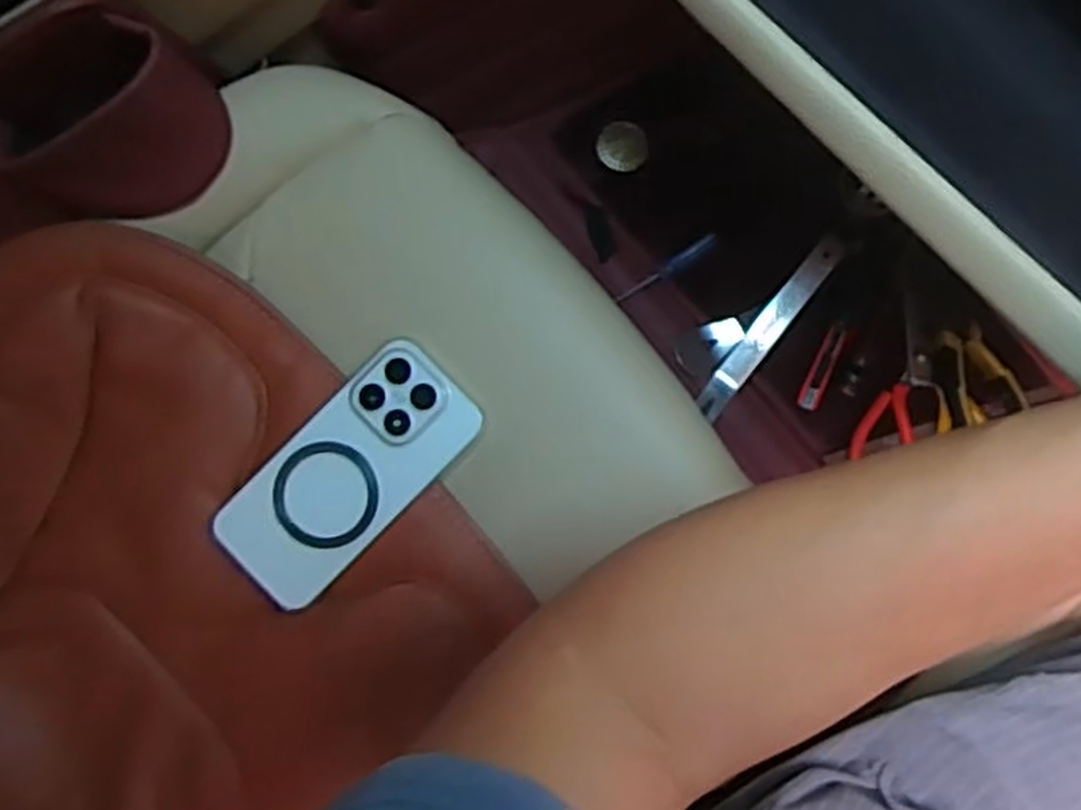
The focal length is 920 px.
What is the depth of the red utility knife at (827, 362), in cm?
68.8
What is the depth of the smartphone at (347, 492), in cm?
49.0
